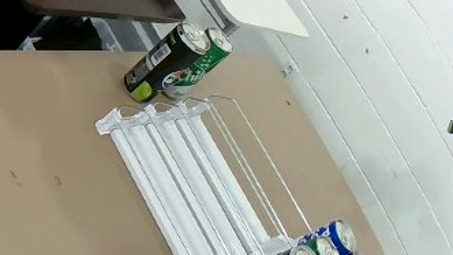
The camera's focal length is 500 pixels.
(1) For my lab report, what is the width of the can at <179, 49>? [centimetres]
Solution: 5.2 cm.
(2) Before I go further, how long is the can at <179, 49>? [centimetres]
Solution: 13.7 cm.
